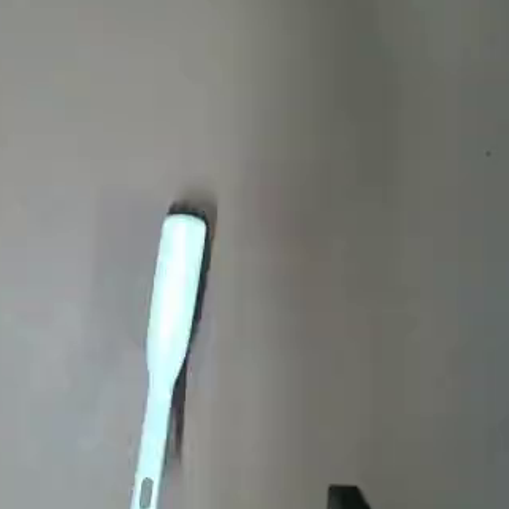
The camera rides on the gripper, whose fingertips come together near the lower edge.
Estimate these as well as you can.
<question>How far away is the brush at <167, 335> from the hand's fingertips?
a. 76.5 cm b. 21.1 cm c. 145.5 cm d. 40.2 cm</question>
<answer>d.</answer>
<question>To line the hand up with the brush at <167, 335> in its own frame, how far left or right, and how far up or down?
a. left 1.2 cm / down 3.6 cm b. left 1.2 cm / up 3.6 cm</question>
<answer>a.</answer>
